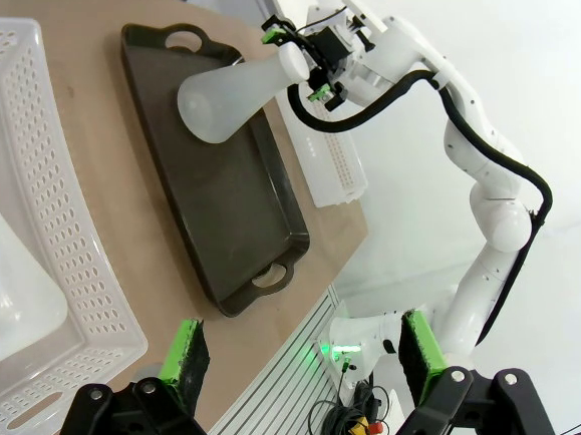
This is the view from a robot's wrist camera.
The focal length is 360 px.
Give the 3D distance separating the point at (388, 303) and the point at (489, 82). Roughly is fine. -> 121cm
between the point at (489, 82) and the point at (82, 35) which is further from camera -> the point at (489, 82)
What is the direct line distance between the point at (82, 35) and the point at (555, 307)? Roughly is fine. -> 200cm
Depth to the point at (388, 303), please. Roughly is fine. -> 185cm
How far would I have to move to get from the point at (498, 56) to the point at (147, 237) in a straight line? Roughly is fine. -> 151cm
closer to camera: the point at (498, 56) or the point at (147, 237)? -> the point at (147, 237)
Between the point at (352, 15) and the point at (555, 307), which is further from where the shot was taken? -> the point at (555, 307)
